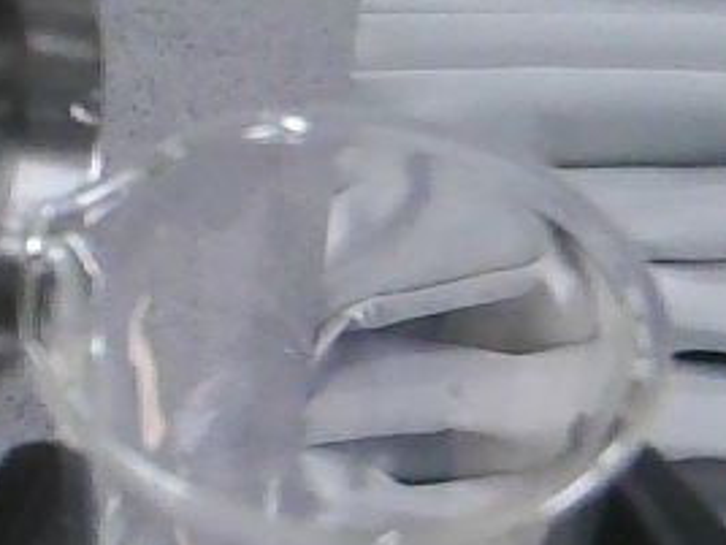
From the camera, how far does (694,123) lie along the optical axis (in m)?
0.618

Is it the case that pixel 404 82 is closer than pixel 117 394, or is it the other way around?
pixel 117 394

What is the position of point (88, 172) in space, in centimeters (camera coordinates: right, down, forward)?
(-2.7, -1.0, 12.9)

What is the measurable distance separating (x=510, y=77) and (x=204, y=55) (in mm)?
194

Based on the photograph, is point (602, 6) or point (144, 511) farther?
point (602, 6)

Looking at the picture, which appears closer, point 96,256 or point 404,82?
point 96,256

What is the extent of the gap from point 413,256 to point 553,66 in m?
0.525

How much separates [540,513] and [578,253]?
0.120ft

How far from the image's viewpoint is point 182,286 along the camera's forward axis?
0.418ft

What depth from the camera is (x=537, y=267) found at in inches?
5.20

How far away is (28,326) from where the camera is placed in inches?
4.41

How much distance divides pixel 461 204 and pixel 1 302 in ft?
0.147

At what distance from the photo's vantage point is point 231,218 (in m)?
0.127

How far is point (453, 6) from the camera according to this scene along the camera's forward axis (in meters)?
0.674

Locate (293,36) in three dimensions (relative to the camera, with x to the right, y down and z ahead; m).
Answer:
(-0.031, -0.107, 0.595)

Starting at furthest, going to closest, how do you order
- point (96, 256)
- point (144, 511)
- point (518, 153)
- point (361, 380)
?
point (518, 153) → point (361, 380) → point (96, 256) → point (144, 511)

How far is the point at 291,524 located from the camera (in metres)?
0.095

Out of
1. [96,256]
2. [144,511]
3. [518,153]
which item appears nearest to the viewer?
[144,511]

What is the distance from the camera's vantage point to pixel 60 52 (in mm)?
125

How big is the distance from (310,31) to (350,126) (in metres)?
0.496

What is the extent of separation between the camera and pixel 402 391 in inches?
5.87

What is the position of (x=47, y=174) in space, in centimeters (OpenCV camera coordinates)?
(-3.1, -0.9, 12.7)
